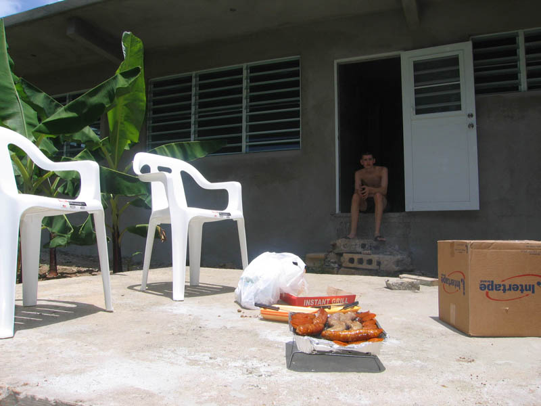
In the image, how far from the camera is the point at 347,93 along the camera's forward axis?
22.7 ft

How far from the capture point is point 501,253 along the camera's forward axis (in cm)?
201

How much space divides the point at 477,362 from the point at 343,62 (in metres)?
4.67

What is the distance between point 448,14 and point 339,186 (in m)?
2.35

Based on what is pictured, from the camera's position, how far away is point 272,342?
6.27ft

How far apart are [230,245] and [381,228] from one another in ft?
6.60

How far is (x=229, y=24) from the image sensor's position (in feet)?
18.8

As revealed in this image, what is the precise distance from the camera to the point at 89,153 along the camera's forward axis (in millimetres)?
4461

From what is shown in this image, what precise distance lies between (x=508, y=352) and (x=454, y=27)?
4.42 metres

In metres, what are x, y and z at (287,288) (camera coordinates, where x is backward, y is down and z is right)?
(-2.70, 0.52, 0.10)

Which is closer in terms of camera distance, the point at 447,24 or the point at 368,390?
the point at 368,390

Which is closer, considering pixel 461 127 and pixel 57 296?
pixel 57 296

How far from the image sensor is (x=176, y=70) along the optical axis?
255 inches

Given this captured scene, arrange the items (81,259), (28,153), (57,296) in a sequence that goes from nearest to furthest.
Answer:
(28,153) → (57,296) → (81,259)

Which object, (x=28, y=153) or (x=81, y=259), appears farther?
(x=81, y=259)

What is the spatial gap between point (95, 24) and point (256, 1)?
218 cm

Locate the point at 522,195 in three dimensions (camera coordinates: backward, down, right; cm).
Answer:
(-487, -8, 276)

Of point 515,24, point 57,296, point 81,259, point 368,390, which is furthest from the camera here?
point 81,259

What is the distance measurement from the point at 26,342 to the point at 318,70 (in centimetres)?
474

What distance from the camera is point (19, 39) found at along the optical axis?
614 cm

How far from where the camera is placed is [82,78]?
7117 millimetres

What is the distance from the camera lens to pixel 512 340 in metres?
1.96

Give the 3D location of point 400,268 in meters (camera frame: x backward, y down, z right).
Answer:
(-4.82, 0.71, 1.41)
